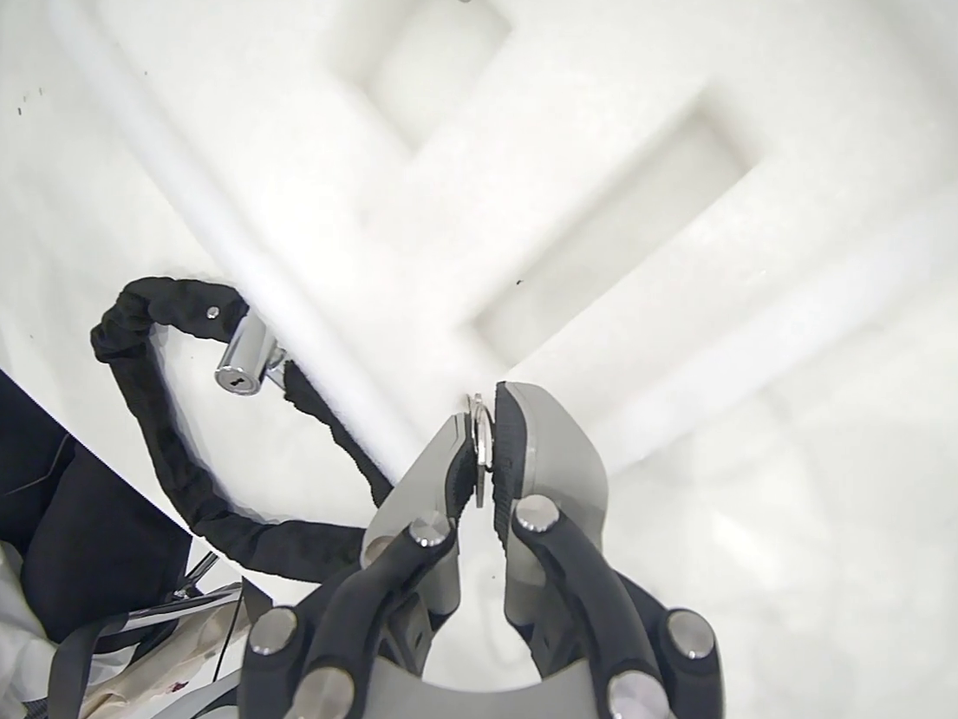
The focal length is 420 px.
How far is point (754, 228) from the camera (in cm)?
10.5
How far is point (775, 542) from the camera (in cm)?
16.1
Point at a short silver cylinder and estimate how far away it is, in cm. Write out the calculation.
Pixel: (245, 360)
Opposite edges: (228, 345), (267, 365)
Apparent size = √((267 - 228)² + (365 - 345)²) = 44 px
True size ≈ 1.8 cm
Distance from the camera = focal length · true size / apparent size = 420 · 1.8 / 44 = 17.2 cm
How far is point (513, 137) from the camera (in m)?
0.118
